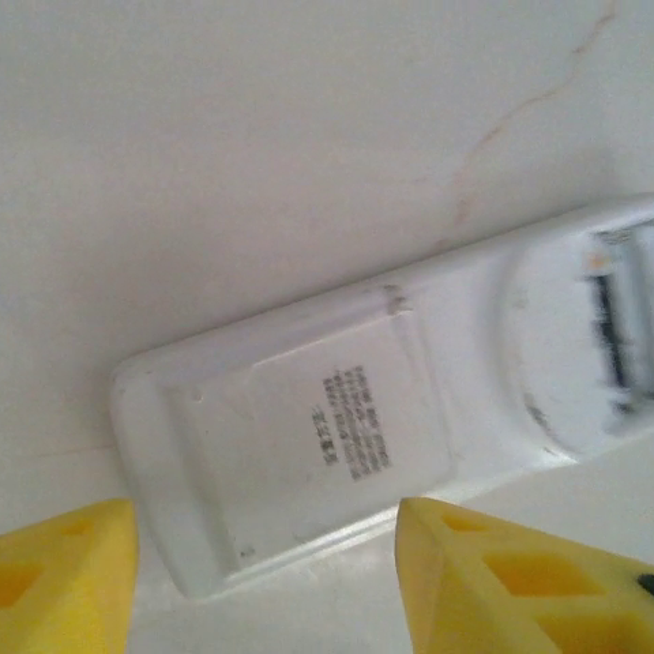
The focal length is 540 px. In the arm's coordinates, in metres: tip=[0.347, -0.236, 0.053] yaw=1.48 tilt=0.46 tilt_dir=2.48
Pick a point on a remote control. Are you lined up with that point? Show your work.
Remote control: at (367, 436)
Going straight down, the gripper lands at: (247, 493)
Gap right in the image ≈ 0.026 m
Gap up in the image ≈ 0.009 m
Image right, in the arm's axes = (cos(yaw), sin(yaw)) = (cos(1.48), sin(1.48)) = (0.091, 0.996)
Image up, in the arm's axes = (-sin(yaw), cos(yaw)) = (-0.996, 0.091)
Move = gap right · image right + gap up · image up = 0.026 · (0.091, 0.996) + 0.009 · (-0.996, 0.091) = (-0.007, 0.027) m
New position = tip + move = (0.347, -0.236) + (-0.007, 0.027) = (0.340, -0.209) m
Length of the move = √((-0.007)² + 0.027²) = 0.028 m
Lined up (within 0.02 m)? 0.028 ≥ 0.02, so no
